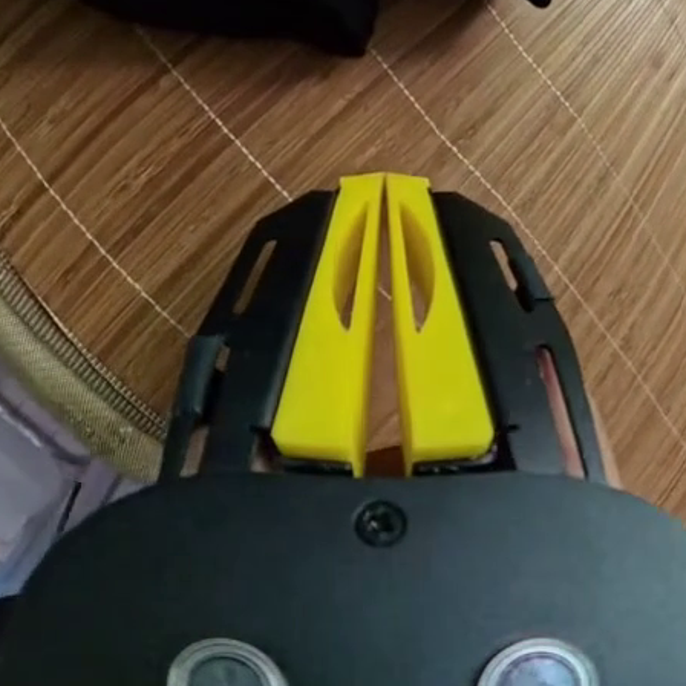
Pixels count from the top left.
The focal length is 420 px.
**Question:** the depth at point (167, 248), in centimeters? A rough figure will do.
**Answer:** 16 centimeters.

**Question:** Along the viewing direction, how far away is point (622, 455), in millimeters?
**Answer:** 265 millimeters.

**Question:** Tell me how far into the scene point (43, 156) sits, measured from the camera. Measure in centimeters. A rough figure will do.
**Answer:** 14 centimeters.

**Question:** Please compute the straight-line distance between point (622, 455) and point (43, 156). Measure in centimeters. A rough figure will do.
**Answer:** 37 centimeters.

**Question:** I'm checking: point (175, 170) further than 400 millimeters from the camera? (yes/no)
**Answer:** No.

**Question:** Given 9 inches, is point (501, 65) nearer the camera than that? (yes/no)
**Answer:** Yes.

